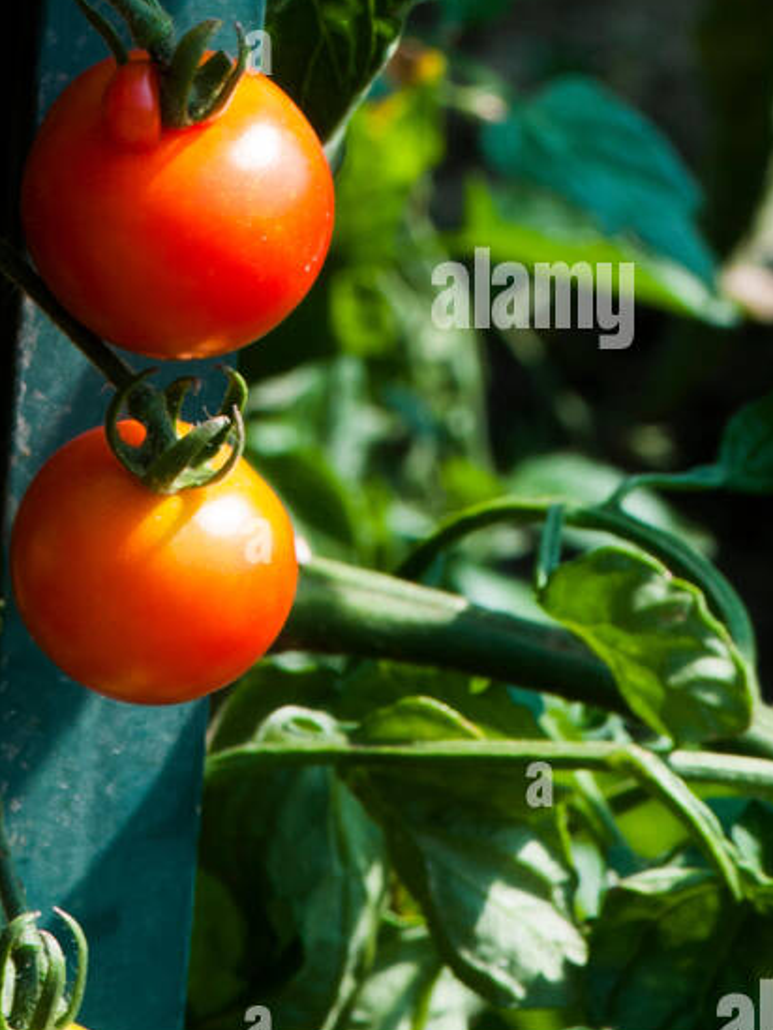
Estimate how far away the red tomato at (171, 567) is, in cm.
65.6
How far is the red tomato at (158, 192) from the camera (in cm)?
65.2
